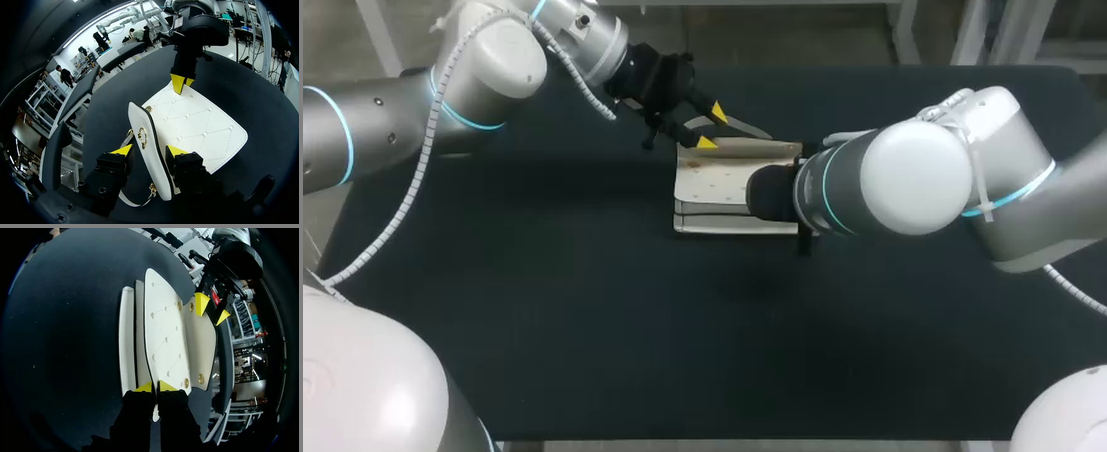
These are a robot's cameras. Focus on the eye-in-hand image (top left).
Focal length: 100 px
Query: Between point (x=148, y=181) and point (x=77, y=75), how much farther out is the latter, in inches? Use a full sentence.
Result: The offset in depth of point (x=77, y=75) relative to point (x=148, y=181) is 155.9 inches.
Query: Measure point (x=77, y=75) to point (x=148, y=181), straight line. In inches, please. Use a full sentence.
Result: Measured point to point, point (x=77, y=75) and point (x=148, y=181) are 234.0 inches apart.
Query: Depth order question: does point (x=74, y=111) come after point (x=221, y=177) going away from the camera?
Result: Yep
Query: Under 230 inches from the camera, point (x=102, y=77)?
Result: Yep
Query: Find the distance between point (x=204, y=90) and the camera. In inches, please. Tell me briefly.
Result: Along the camera's viewing axis, point (x=204, y=90) is 9.6 inches out.
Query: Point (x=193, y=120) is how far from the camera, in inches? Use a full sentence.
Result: Relative to the camera, point (x=193, y=120) sits at a depth of 6.0 inches.
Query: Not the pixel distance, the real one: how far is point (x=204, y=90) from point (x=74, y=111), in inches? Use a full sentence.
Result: Measured in 3D, the distance from point (x=204, y=90) to point (x=74, y=111) is 53.6 inches.
